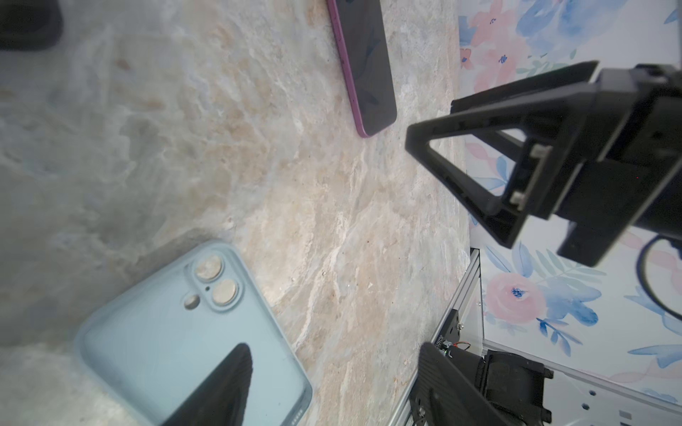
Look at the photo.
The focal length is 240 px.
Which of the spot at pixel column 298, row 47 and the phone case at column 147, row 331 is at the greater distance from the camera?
the spot at pixel column 298, row 47
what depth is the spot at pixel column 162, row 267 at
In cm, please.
~12.2 cm
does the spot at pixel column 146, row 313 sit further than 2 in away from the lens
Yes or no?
yes
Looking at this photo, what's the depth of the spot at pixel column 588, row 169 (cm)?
~9.7 cm
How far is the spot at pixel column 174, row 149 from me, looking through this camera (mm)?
~123 mm
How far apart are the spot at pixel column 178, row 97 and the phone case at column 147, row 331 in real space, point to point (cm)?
~11.2 cm
